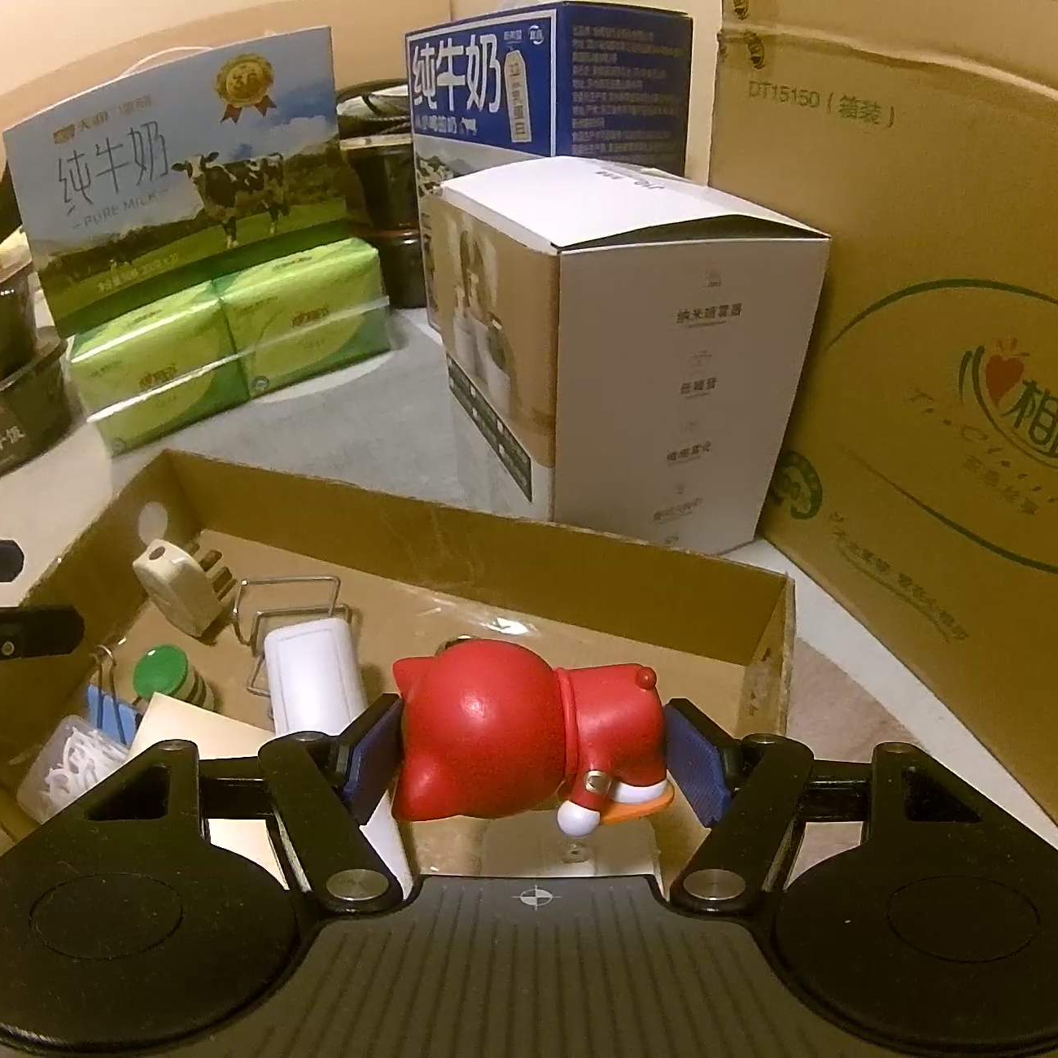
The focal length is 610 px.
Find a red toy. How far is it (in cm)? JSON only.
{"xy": [497, 729], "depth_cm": 11.5}
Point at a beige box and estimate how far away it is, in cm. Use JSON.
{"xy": [628, 317], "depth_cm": 19.6}
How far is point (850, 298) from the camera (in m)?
0.219
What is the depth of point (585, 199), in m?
0.200
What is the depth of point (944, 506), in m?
0.219
